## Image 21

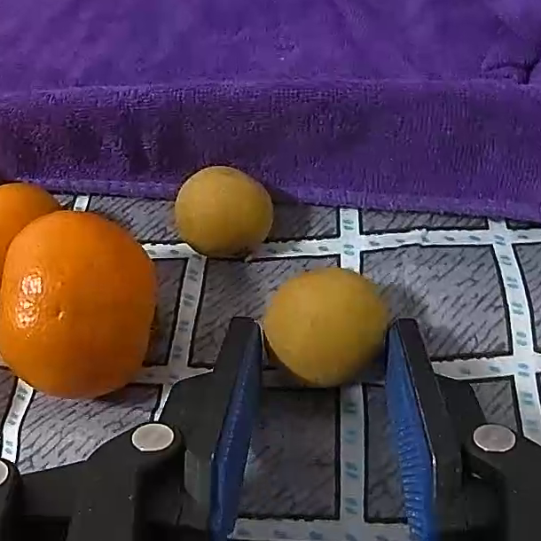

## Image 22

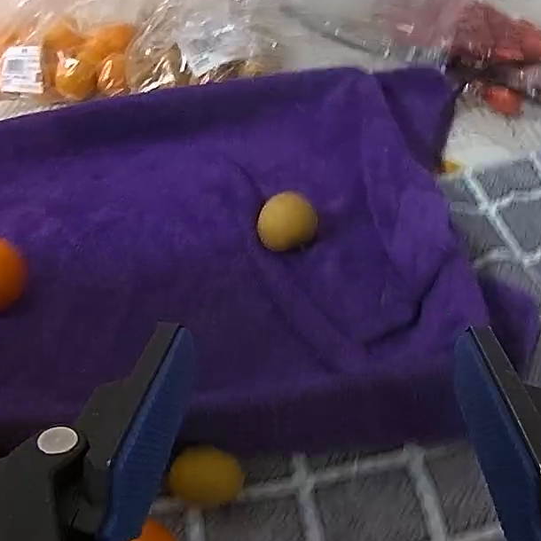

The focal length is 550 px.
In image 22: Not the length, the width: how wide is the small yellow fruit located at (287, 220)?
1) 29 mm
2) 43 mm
1) 29 mm
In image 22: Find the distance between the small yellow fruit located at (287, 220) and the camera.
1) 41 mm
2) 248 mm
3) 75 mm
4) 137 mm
2) 248 mm
